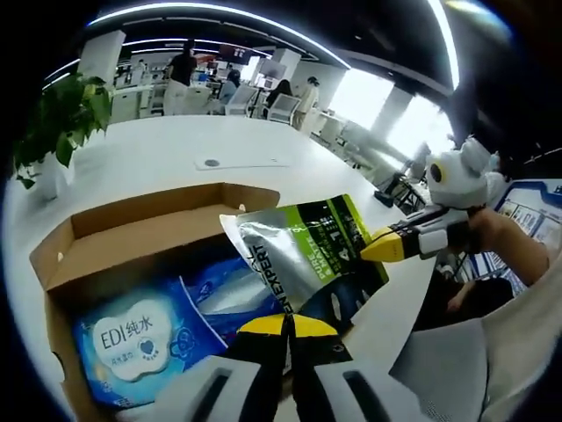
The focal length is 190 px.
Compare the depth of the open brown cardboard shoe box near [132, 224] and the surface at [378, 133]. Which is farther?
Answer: I'd go with the surface at [378, 133].
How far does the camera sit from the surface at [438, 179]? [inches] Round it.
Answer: About 6 in from the camera.
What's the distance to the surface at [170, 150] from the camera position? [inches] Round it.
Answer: The surface at [170, 150] sits about 17 in away.
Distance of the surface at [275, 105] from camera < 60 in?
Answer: no
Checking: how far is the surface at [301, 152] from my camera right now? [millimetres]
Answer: That's 738 mm.
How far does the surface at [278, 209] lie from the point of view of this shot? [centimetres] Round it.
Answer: It's roughly 16 cm from the lens.
